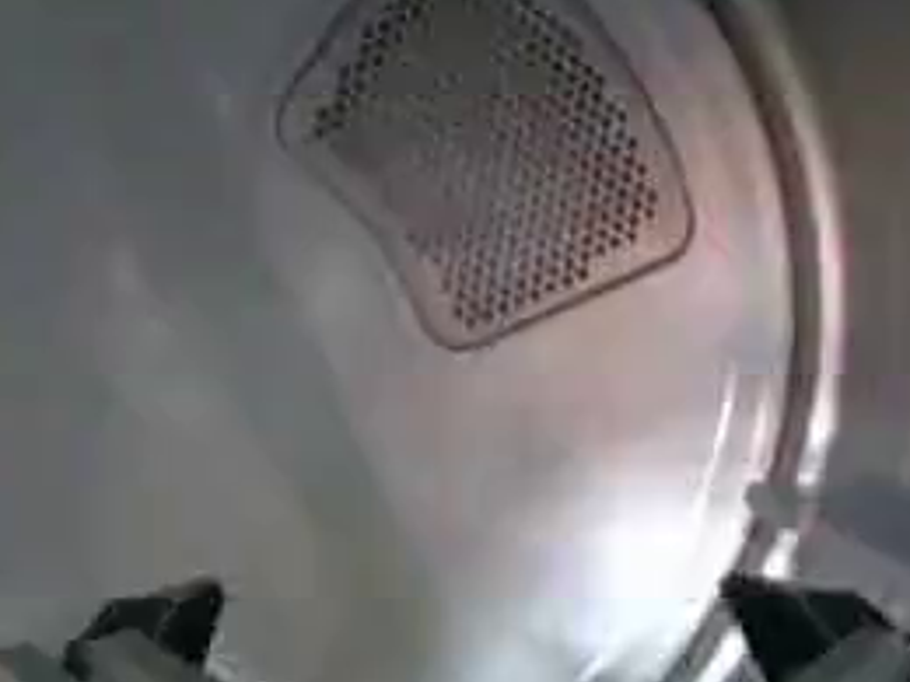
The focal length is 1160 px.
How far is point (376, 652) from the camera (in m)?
0.652
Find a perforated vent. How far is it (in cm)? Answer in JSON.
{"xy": [488, 120], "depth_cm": 60.5}
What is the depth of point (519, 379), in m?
0.635
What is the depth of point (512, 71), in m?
0.599
